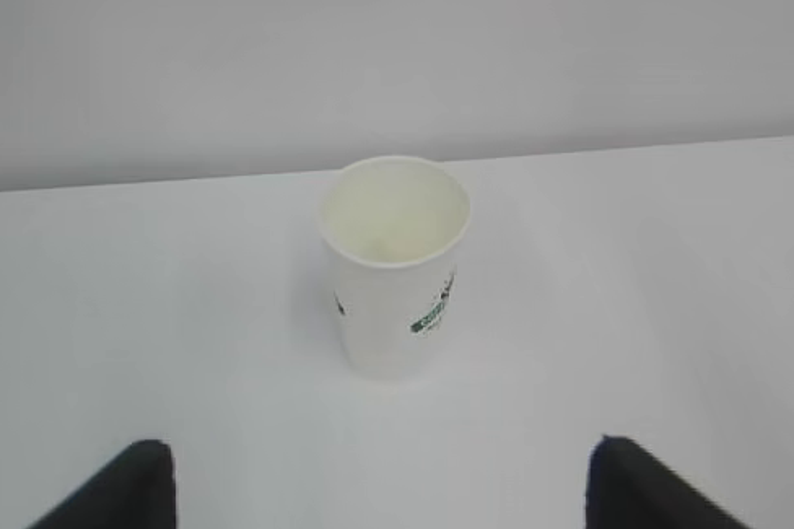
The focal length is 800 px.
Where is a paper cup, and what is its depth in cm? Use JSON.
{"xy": [396, 212], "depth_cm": 47.6}
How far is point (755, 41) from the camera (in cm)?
61.9
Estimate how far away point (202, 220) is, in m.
0.592
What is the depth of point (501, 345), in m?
0.511
